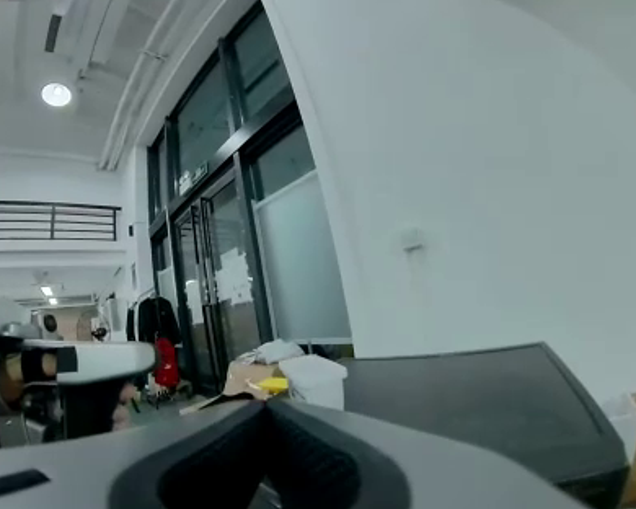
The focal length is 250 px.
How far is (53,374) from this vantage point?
0.094 meters

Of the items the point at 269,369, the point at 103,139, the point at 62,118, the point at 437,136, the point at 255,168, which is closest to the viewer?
the point at 437,136

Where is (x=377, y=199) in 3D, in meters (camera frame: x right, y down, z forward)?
(0.281, -0.256, 1.165)

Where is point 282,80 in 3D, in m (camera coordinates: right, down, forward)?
(-0.271, -1.695, 2.139)

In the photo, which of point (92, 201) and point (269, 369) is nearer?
point (269, 369)

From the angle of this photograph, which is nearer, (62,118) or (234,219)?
(234,219)

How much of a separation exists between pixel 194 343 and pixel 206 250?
1.258m

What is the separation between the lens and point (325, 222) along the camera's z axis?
1745 millimetres

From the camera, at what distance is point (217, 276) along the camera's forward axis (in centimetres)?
243.8

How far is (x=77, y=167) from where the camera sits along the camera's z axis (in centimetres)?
356.9

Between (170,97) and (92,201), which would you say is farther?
(92,201)

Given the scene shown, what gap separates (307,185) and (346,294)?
0.978m

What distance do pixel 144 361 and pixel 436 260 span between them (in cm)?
107.1

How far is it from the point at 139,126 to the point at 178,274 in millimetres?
3083

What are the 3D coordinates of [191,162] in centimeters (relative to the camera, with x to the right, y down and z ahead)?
(-173.2, -135.5, 308.9)

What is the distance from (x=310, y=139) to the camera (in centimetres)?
138.5

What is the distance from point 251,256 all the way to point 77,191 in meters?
4.686

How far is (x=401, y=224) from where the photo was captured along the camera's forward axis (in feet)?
3.608

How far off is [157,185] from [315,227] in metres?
3.567

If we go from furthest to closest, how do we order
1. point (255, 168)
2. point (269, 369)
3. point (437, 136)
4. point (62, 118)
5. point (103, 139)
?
1. point (103, 139)
2. point (62, 118)
3. point (255, 168)
4. point (269, 369)
5. point (437, 136)

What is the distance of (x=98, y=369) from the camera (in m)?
0.114

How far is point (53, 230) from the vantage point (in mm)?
2925

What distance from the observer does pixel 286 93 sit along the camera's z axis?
1839 mm
